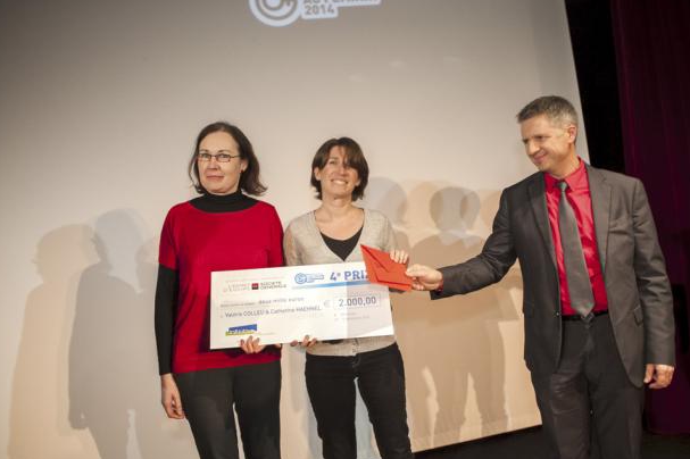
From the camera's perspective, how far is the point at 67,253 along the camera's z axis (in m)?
2.39

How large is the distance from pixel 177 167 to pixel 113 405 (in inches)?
53.4

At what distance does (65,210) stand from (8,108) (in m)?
0.64

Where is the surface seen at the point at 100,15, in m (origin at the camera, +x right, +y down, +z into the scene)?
(-1.39, -1.22, 2.51)

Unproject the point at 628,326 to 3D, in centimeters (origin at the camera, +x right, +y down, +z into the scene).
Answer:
(101, 35, 153)

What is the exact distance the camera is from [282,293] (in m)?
1.69

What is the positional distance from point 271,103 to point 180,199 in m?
0.77

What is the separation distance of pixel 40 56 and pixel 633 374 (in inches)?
127

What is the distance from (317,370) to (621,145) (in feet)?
8.72

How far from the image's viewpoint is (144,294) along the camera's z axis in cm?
245

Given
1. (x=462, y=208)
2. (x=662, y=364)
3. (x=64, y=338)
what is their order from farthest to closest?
(x=462, y=208) > (x=64, y=338) > (x=662, y=364)

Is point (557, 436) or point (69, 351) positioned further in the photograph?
point (69, 351)

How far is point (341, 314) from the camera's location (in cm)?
172

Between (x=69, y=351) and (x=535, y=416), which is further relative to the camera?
(x=535, y=416)

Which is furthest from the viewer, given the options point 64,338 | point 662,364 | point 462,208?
point 462,208

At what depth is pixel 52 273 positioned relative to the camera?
2377 mm

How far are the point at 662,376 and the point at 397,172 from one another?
5.55 ft

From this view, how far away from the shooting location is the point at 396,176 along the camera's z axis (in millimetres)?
2728

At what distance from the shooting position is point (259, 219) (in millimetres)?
1747

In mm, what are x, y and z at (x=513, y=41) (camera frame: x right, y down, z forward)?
(1129, -1261, 2905)

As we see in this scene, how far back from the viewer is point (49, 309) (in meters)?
2.37

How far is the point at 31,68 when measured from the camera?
2.44 m

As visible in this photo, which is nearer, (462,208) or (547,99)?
(547,99)
